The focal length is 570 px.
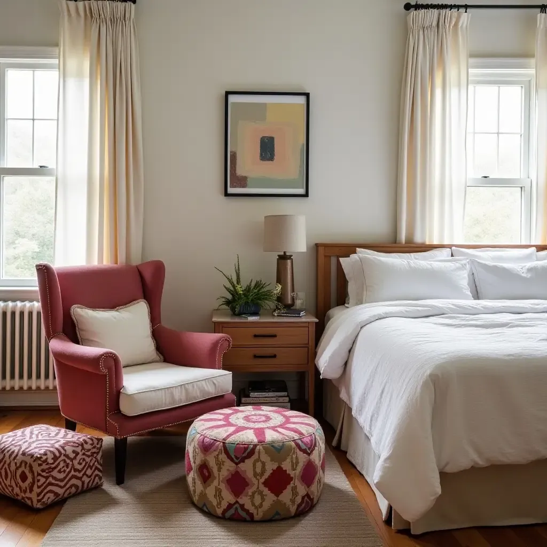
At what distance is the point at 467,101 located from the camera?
374 cm

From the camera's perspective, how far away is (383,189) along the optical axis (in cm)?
382

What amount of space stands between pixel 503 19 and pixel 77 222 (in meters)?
3.14

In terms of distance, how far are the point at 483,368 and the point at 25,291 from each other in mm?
2898

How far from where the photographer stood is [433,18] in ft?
12.2

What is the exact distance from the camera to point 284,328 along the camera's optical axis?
3.36m

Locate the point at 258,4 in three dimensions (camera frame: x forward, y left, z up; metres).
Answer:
(3.72, 0.10, 1.76)

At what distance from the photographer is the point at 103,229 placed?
3604 millimetres

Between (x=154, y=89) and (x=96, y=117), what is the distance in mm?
418

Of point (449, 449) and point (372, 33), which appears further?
point (372, 33)

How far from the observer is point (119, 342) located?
2990 millimetres

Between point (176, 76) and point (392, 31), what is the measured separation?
146cm

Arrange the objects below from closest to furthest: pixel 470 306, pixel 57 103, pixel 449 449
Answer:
pixel 449 449, pixel 470 306, pixel 57 103

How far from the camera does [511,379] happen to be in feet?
6.39

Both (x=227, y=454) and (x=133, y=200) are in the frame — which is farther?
(x=133, y=200)

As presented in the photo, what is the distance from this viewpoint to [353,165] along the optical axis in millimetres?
3811

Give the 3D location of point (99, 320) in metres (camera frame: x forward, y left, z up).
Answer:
(2.99, 0.92, -0.25)

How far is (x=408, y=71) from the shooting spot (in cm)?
372

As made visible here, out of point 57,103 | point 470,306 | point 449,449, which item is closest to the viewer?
point 449,449

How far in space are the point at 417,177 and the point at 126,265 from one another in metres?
1.95

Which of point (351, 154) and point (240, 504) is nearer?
point (240, 504)

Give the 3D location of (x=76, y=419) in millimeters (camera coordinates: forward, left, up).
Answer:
(2756, 955, -709)

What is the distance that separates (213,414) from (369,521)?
0.78 meters
